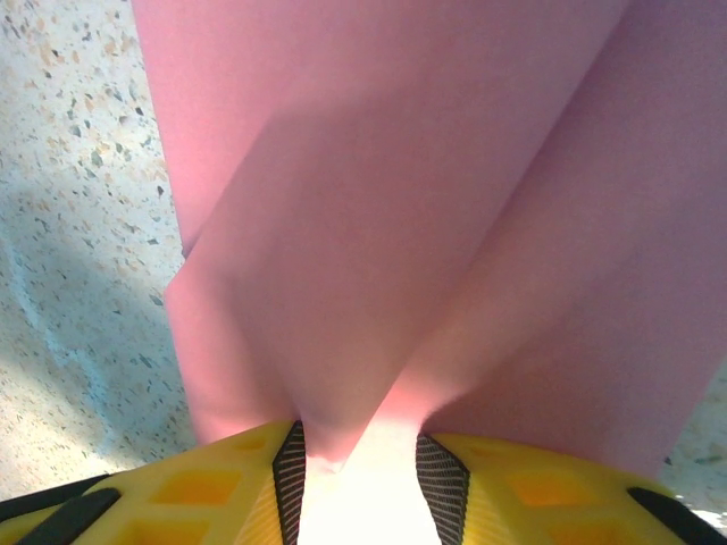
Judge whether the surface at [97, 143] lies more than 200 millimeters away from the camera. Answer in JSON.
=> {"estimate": false}
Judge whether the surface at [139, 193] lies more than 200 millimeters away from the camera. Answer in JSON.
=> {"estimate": false}
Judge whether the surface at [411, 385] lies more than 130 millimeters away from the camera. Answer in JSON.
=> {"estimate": false}
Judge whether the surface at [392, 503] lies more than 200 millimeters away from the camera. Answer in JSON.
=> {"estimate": false}
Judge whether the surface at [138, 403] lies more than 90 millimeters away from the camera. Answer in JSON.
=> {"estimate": true}
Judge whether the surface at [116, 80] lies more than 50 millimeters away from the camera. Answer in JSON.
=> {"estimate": true}
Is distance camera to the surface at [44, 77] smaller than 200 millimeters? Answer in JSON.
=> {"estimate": true}
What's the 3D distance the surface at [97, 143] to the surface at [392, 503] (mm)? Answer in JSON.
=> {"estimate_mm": 103}
